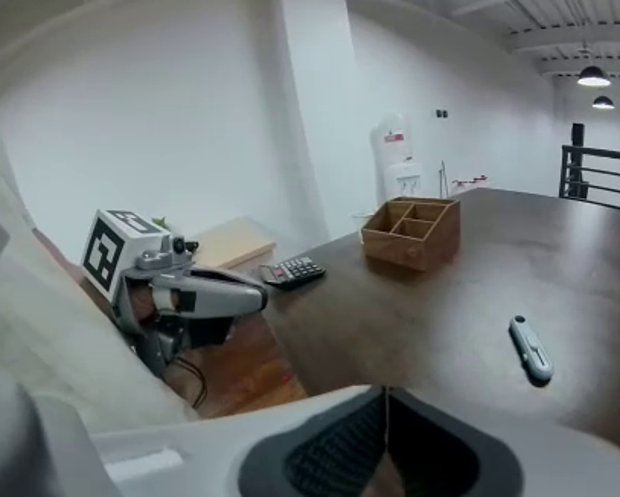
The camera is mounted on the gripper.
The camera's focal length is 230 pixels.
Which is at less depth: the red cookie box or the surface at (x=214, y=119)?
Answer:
I can't find the red cookie box in this picture.
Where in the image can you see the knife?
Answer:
(x=527, y=346)
